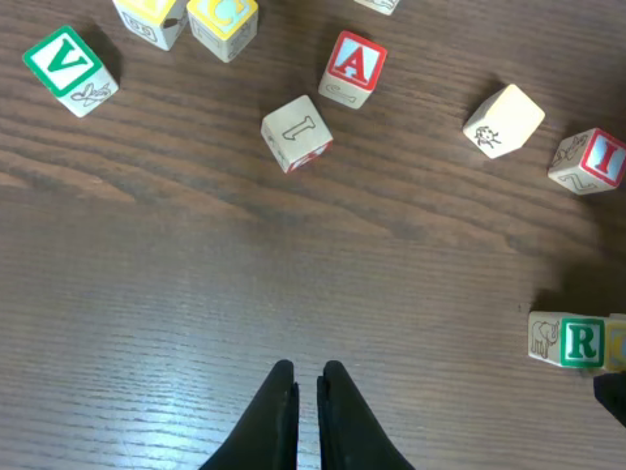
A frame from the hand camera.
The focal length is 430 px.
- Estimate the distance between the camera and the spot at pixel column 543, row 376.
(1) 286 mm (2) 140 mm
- (1) 286 mm
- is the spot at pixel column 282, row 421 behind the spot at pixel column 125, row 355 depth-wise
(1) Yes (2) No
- (2) No
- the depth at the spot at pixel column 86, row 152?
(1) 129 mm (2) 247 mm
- (2) 247 mm
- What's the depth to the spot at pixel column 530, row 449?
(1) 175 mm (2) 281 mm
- (2) 281 mm
